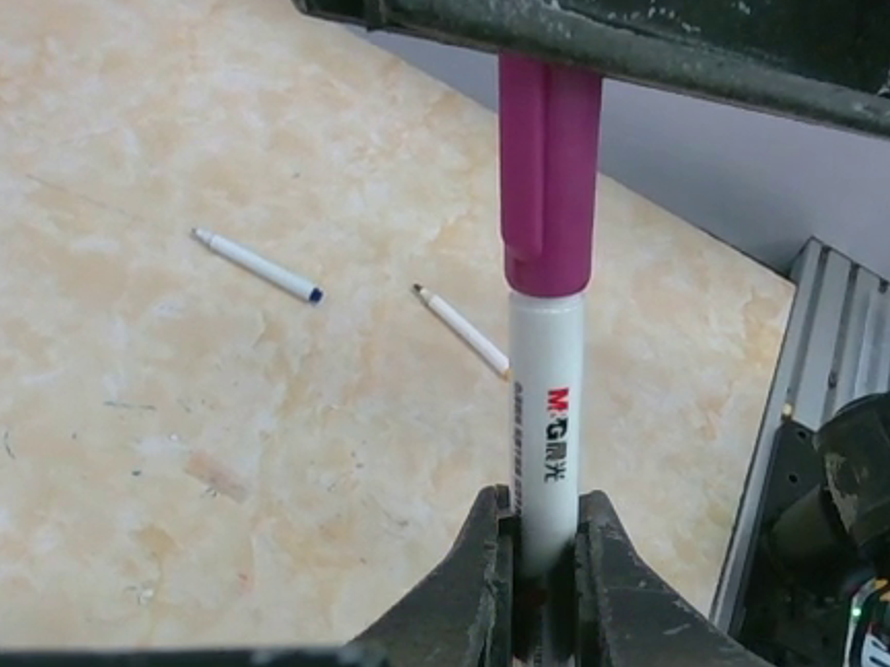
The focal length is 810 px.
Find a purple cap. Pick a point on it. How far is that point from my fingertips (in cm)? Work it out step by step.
Where the fingertips would meet: pixel (551, 512), depth ≈ 14.9 cm
Purple cap: pixel (546, 99), depth ≈ 8.3 cm
Ahead = object depth - fingertip depth = 8.3 - 14.9 = -6.6 cm
Right of the fingertips ≈ -0.1 cm
Down from the fingertips ≈ -5.1 cm
Straight-line distance = √(ahead² + right² + down²) = √((-6.6)² + (-0.1)² + (-5.1)²) = 8.3 cm
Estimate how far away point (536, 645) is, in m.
0.131
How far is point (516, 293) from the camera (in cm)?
10.1
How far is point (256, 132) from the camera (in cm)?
54.2
